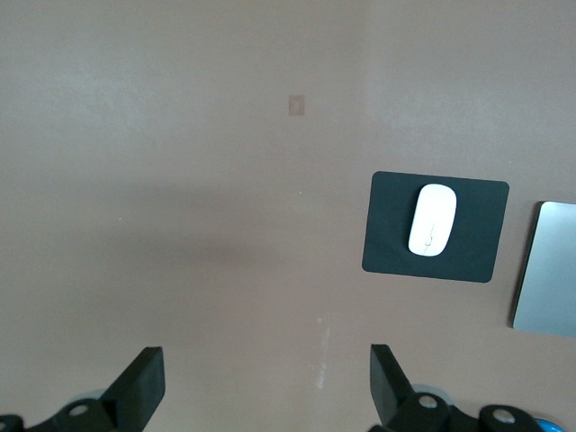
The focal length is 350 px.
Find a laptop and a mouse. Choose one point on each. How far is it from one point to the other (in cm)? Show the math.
Laptop: at (549, 270), depth ≈ 53.9 cm
Mouse: at (432, 220), depth ≈ 53.0 cm
Gap across the image ≈ 20.3 cm
Depth gap = 53.9 - 53.0 = 0.9 cm
Total distance = √(gap across the image² + depth gap²) = √(20.3² + 0.9²) = 20.3 cm
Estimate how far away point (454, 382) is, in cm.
59.2
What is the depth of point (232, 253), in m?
0.58
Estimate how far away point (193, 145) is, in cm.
55.1
